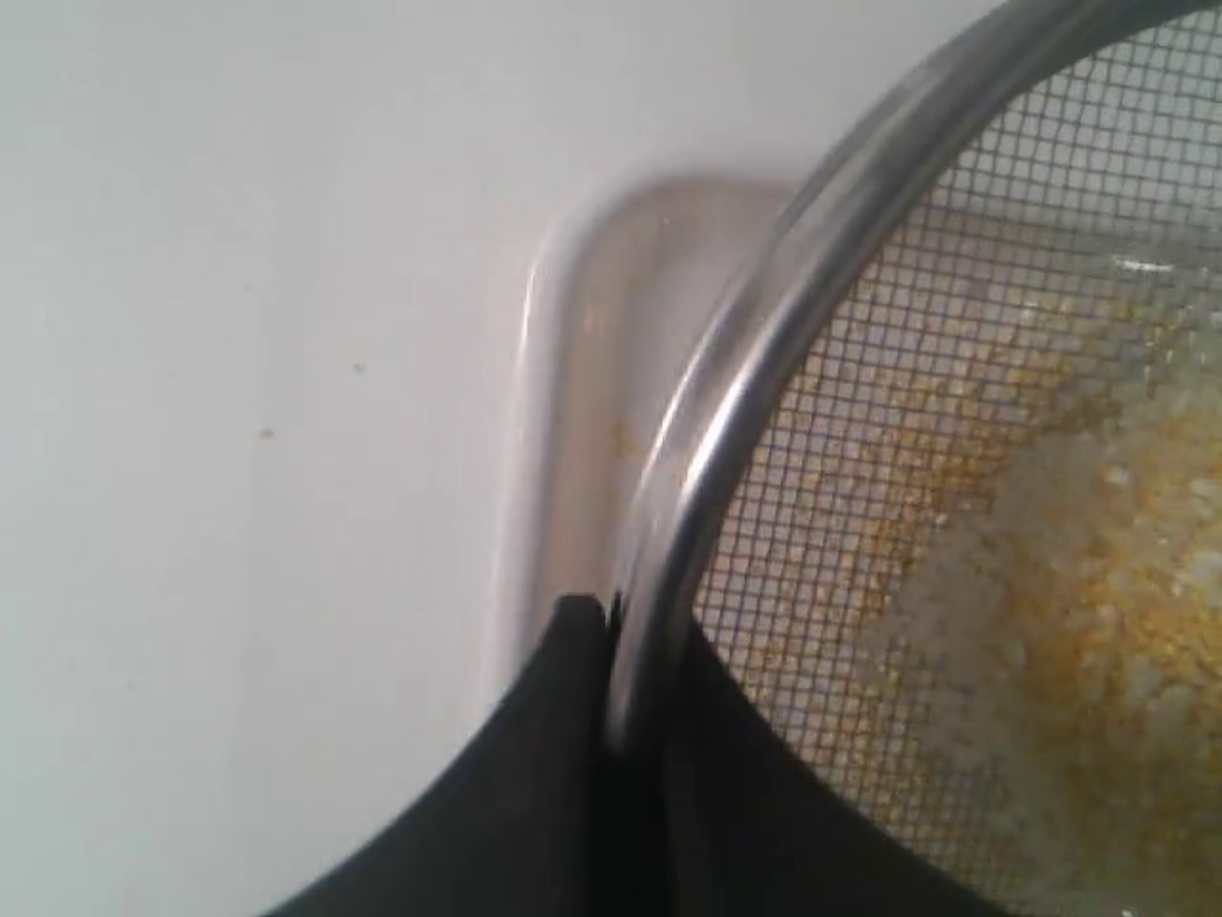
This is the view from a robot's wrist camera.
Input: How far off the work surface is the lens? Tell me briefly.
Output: The camera is at 171 mm.
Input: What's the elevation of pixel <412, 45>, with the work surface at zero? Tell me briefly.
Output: Its height is 0 mm.
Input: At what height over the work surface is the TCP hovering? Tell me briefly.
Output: The drop is 57 mm.
